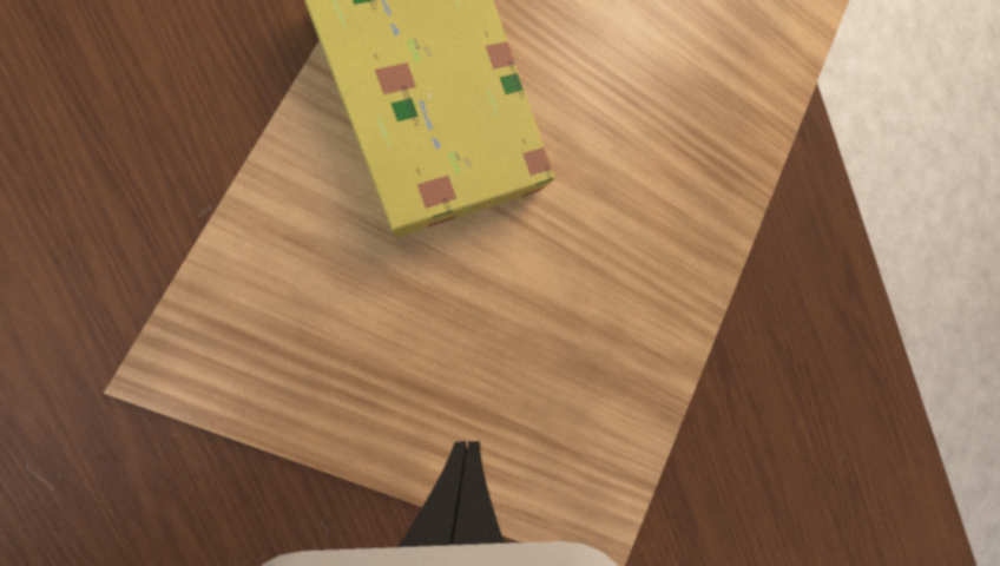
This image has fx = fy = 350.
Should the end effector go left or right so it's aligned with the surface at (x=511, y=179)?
right
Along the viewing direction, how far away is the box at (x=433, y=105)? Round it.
around 0.15 m
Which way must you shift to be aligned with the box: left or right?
left
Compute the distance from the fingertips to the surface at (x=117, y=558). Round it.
around 0.16 m
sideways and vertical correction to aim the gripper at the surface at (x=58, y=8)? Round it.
0.17 m to the left, then 0.16 m up
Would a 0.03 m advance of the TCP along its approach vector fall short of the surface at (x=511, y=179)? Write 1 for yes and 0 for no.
1
